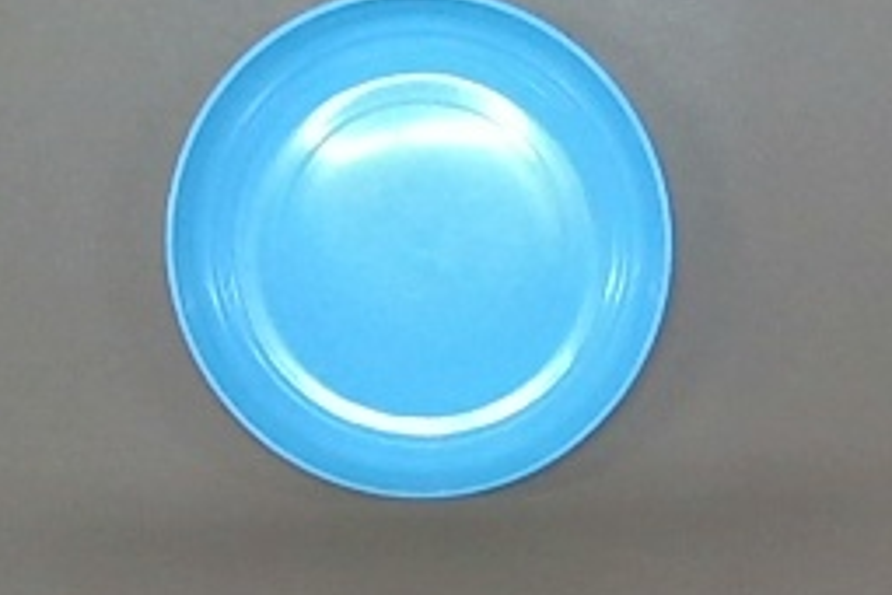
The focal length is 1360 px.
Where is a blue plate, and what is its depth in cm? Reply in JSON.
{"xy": [421, 236], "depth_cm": 54.7}
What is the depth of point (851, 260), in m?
0.556
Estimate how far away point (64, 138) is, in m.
0.543
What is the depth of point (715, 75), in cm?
54.1
